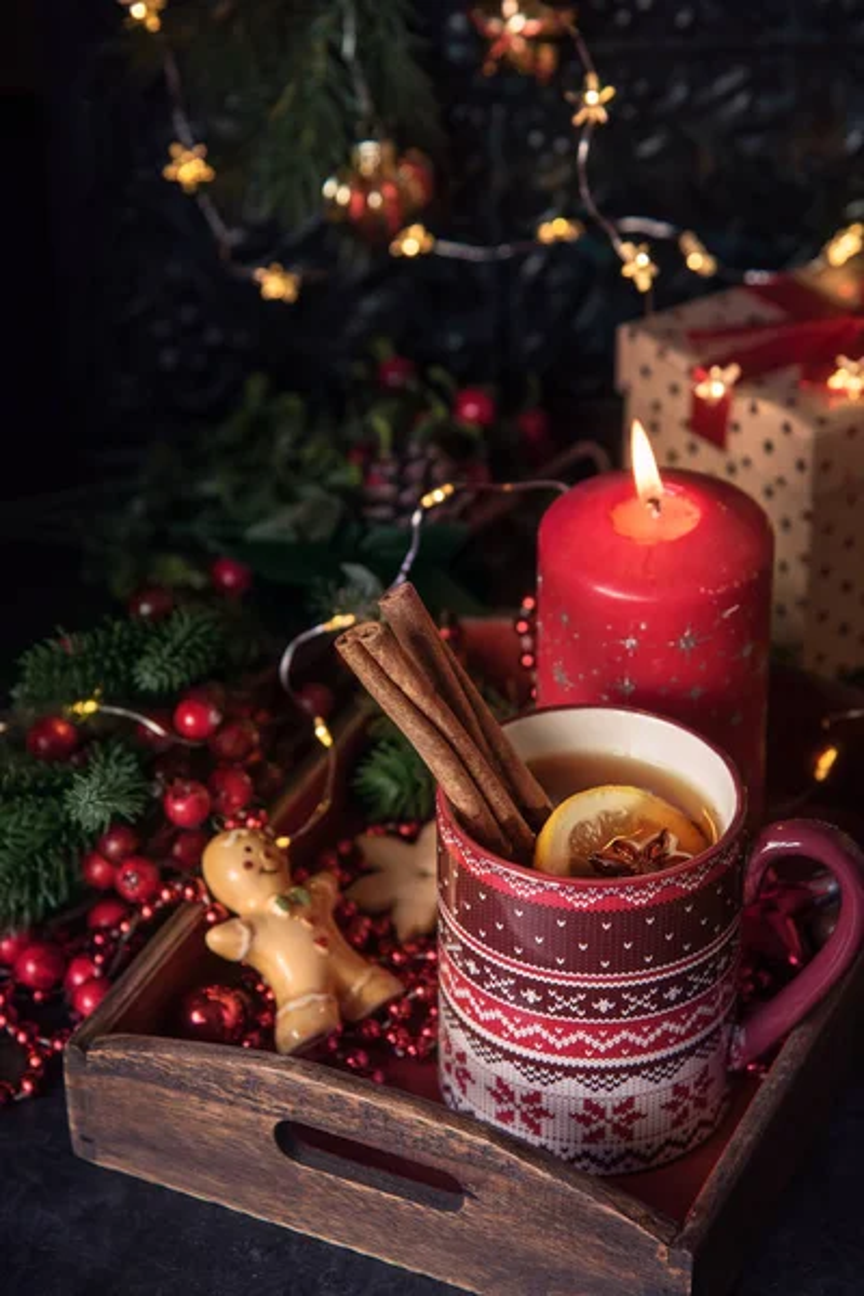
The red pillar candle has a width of 85 mm.
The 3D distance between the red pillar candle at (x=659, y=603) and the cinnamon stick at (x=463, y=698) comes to 93 mm.
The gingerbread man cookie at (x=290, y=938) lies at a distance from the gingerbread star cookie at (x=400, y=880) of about 74 mm.
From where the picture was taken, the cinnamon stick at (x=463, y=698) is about 789 mm away.
